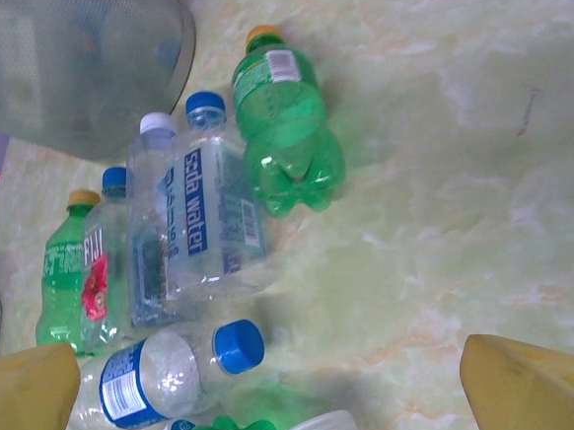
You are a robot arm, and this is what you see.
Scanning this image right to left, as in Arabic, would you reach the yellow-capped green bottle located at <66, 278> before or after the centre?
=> after
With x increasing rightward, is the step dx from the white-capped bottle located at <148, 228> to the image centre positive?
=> yes
